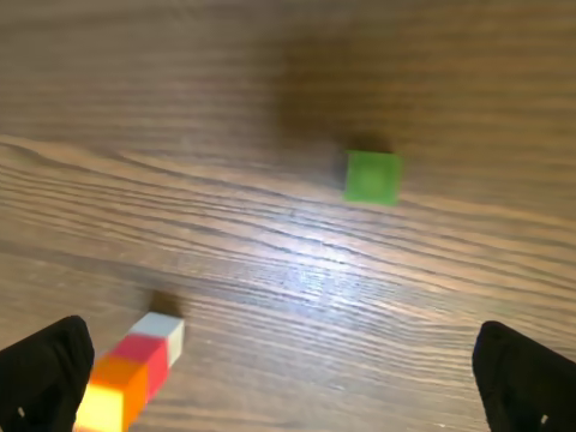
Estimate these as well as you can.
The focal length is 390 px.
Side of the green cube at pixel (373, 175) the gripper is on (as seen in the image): left
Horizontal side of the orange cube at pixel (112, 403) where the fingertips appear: right
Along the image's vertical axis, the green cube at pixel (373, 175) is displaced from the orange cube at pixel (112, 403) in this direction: up.
